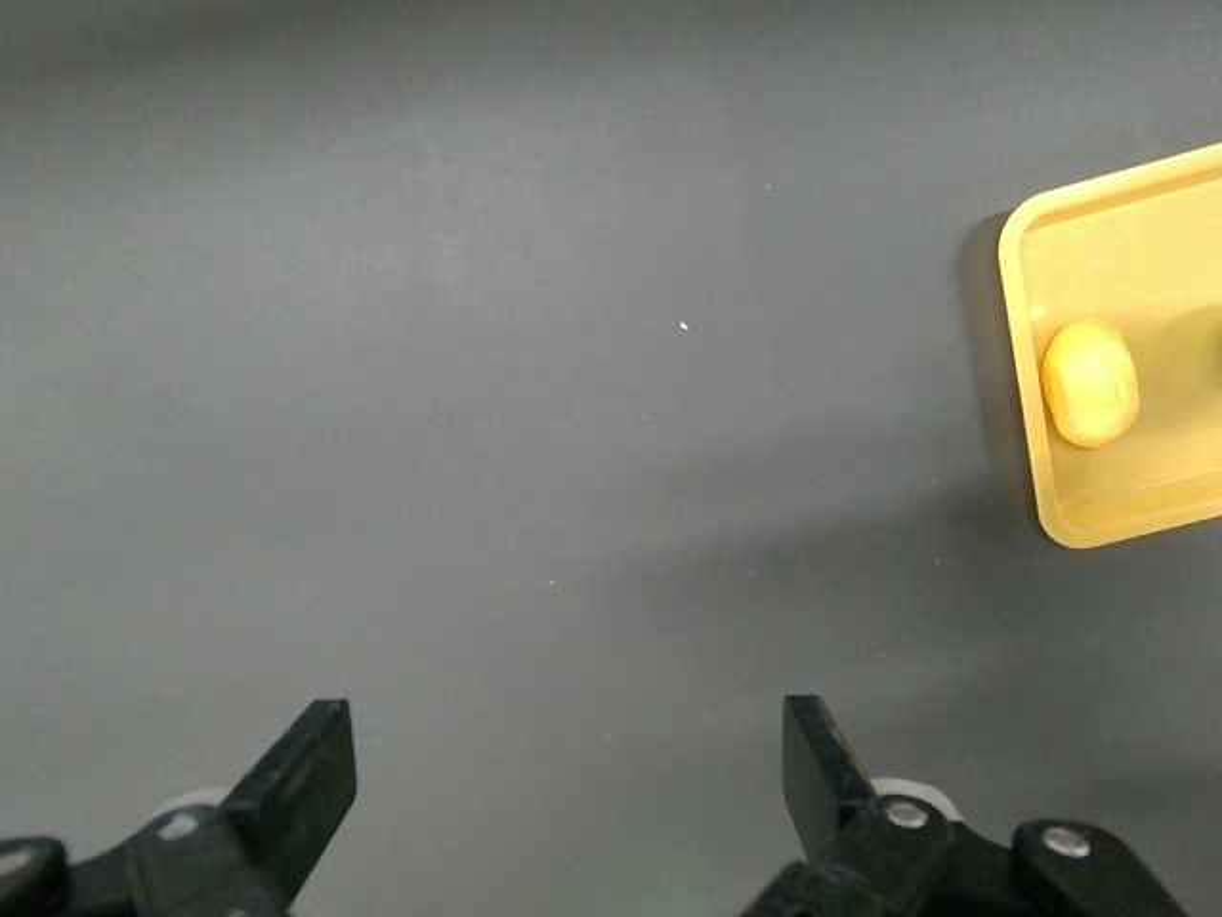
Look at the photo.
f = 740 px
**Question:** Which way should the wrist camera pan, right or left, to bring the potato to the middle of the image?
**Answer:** right

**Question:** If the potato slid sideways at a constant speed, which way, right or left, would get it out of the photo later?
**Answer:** left

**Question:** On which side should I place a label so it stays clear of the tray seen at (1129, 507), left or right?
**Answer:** left

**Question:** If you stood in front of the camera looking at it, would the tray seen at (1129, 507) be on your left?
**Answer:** yes

